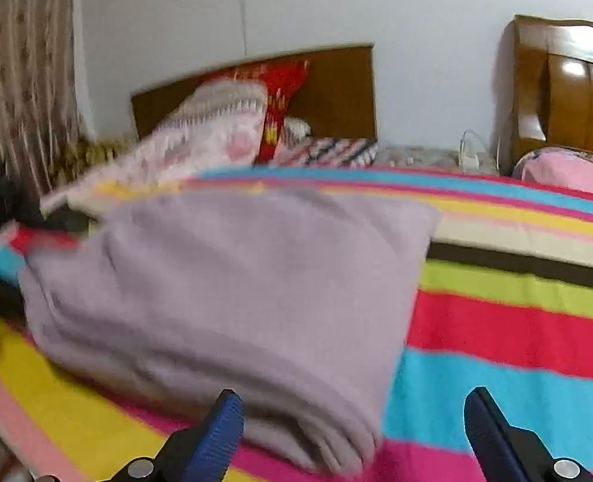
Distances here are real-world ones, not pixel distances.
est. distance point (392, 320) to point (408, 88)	1.53 metres
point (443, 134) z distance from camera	1.50 metres
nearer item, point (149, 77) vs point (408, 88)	Point (408, 88)
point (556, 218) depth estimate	0.36 metres
